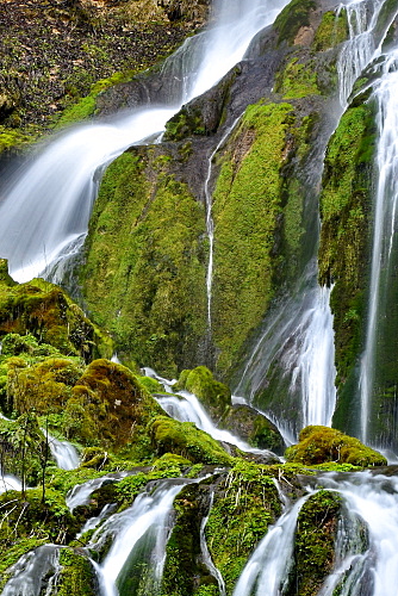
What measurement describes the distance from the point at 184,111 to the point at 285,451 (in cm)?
1169

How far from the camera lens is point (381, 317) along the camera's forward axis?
16.2 m

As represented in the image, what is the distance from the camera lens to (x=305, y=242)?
19606 mm

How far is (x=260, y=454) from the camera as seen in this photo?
14340 millimetres

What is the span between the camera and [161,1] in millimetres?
35289

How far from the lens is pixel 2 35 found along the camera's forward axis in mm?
32089

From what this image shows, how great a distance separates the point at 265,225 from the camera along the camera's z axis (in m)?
20.3

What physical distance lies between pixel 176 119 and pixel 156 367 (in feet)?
23.4

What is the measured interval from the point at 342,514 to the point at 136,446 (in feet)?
16.7

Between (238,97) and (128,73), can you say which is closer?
(238,97)

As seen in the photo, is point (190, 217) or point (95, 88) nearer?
point (190, 217)

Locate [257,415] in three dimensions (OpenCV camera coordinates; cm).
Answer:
(97, 194, 1597)

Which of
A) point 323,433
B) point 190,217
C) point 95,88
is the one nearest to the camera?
point 323,433

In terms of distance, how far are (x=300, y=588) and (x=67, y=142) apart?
784 inches

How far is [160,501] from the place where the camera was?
10196 millimetres

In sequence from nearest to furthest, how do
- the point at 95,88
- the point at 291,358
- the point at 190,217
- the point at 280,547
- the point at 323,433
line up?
the point at 280,547
the point at 323,433
the point at 291,358
the point at 190,217
the point at 95,88

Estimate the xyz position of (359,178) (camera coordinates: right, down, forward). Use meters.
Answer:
(2.90, -2.15, 17.75)

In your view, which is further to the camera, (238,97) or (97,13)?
(97,13)

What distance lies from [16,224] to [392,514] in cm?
1669

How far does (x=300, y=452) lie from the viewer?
43.8 feet

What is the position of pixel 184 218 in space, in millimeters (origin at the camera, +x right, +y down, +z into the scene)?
(-316, -1722, 21778)

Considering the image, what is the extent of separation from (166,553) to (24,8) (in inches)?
1093

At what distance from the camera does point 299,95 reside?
22.4 metres
